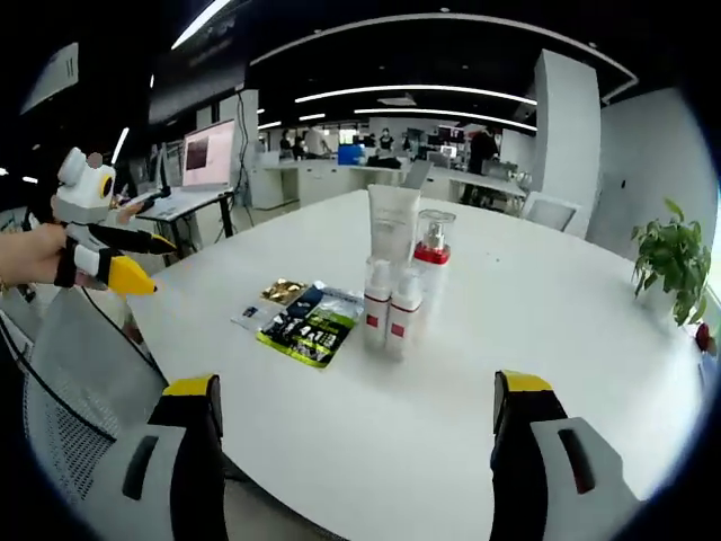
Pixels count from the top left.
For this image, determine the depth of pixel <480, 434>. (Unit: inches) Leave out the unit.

7.0

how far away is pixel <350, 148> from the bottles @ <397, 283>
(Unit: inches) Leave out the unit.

112.5

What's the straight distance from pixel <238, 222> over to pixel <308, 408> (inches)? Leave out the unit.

135.4

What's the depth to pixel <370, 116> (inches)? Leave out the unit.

197.6

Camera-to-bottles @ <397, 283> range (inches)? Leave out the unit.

9.3

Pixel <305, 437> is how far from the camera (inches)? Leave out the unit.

7.3

